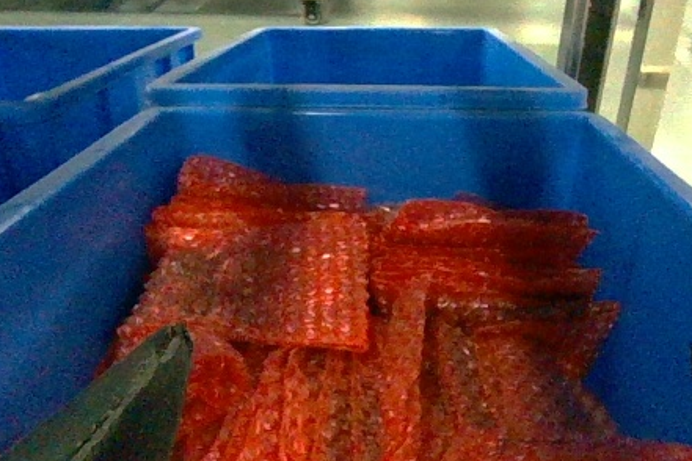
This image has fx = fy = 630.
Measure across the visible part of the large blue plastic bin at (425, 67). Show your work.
True size ≈ 35.6 cm
Edge pixels: (183, 66), (556, 69)
Size in the image = √((556 - 183)² + (69 - 66)²) = 373 px
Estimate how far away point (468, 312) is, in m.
0.39
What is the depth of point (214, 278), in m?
0.39
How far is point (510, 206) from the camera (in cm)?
51.7
